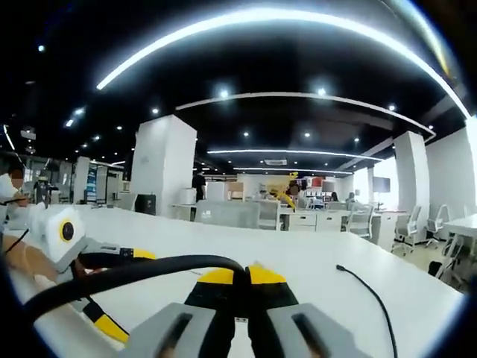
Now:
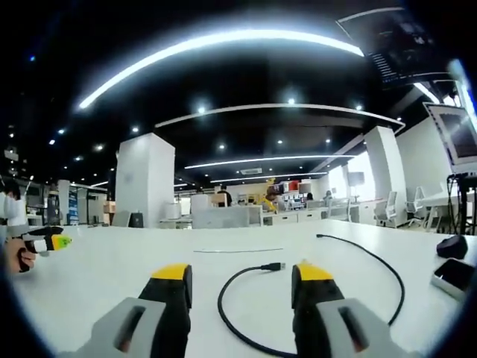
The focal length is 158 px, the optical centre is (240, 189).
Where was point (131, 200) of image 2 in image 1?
[146, 181]
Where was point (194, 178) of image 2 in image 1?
[217, 163]
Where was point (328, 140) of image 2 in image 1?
[356, 139]
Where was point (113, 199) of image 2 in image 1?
[129, 179]
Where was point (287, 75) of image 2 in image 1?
[317, 63]
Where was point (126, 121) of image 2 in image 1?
[145, 102]
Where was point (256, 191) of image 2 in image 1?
[278, 183]
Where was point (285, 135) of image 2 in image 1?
[312, 128]
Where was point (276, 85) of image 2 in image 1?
[306, 73]
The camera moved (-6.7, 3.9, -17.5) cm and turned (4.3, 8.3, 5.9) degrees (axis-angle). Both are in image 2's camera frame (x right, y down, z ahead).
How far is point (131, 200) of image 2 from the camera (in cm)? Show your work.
In image 1: (146, 181)
Lens distortion: too large to triangulate
Depth: about 262.9 cm
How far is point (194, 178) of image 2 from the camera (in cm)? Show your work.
In image 1: (217, 163)
Lens distortion: small
With the camera's turn undone = (217, 163) rotated by (-4.3, -8.3, -5.9) degrees = (191, 178)
Shift in x = 191 - 194 = -3 px, too small to triangulate
Depth: about 559.5 cm
